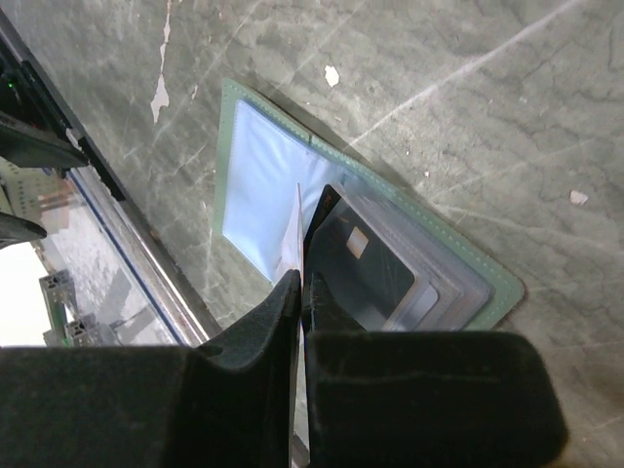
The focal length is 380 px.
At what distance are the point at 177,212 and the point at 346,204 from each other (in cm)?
18.4

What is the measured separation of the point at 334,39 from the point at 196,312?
269 mm

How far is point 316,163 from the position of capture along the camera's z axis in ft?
0.532

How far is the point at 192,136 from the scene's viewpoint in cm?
24.0

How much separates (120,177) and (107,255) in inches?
6.13

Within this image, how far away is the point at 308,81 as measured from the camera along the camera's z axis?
0.534 feet

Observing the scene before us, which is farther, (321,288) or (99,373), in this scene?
(321,288)

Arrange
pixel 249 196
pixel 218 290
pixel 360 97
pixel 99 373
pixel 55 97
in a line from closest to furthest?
pixel 99 373
pixel 360 97
pixel 249 196
pixel 218 290
pixel 55 97

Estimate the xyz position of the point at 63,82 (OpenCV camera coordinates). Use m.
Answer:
(-0.249, -0.145, 0.369)

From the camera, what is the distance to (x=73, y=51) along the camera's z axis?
0.325 metres

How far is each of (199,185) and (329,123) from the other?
0.413ft

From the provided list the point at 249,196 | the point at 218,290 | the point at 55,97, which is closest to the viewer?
the point at 249,196

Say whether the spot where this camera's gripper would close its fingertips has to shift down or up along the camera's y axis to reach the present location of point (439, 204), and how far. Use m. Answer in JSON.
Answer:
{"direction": "up", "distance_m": 0.027}

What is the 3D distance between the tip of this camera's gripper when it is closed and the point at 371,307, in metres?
0.027

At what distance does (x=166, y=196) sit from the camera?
0.296 metres

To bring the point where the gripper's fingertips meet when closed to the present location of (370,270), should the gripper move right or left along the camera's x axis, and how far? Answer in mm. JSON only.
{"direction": "right", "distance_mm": 23}

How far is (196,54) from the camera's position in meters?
0.210

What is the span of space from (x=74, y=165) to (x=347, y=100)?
16.4 cm

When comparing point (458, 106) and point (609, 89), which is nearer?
point (609, 89)

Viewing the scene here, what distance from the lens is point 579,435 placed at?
0.134 meters

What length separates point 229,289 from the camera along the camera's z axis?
0.901ft

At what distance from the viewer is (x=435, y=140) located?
134 millimetres

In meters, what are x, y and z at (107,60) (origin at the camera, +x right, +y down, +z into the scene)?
(-0.160, -0.129, 0.287)

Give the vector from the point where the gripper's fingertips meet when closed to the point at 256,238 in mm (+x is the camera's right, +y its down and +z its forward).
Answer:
(-32, -13, 66)

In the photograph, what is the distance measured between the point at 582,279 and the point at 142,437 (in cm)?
12.9

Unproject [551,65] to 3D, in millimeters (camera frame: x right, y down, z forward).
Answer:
(64, -45, 104)

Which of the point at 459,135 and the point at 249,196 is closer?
the point at 459,135
